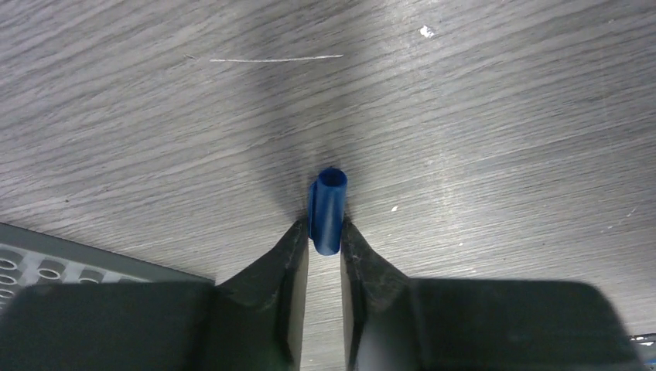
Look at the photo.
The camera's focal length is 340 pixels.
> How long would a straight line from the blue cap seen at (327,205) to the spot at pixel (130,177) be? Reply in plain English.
distance from the blue cap seen at (327,205) to the spot at pixel (130,177) is roughly 7 centimeters
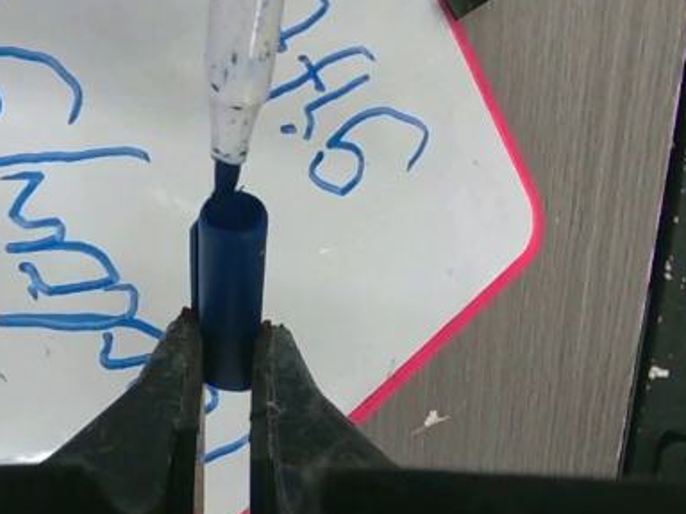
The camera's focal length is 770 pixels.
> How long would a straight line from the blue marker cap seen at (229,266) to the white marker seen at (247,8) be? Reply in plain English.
distance from the blue marker cap seen at (229,266) to the white marker seen at (247,8) is roughly 5 centimeters
